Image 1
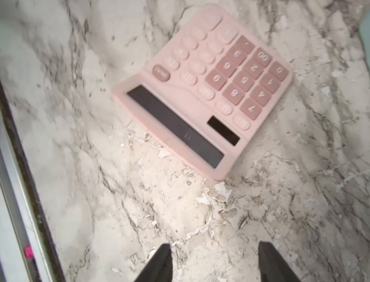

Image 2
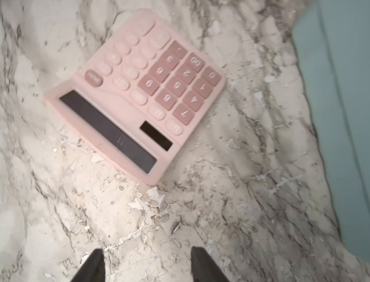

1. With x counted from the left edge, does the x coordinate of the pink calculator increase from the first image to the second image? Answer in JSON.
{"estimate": "no"}
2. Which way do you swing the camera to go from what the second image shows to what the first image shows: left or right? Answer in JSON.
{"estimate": "left"}
